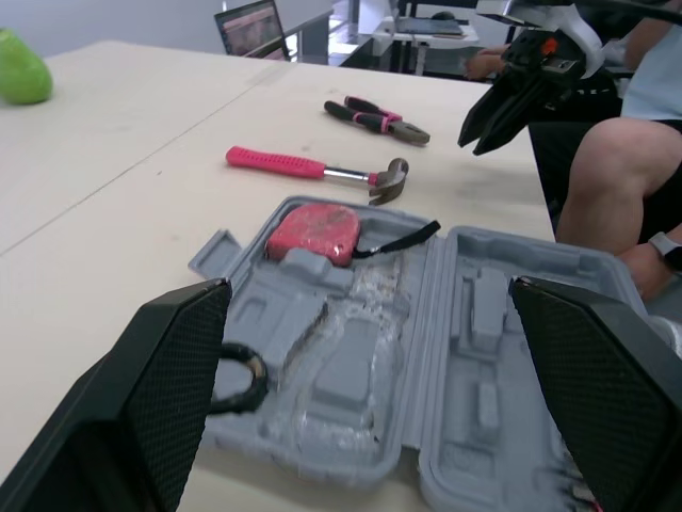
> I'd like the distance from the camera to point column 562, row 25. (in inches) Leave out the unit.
12.4
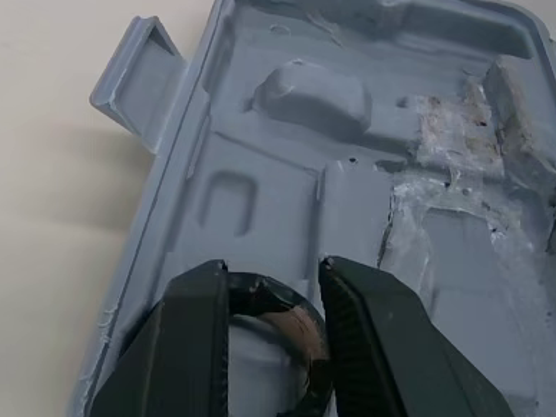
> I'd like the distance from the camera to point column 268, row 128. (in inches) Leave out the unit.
6.6
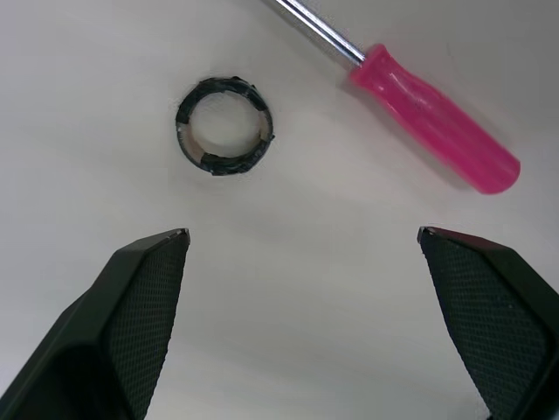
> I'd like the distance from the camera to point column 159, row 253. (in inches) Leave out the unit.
3.1
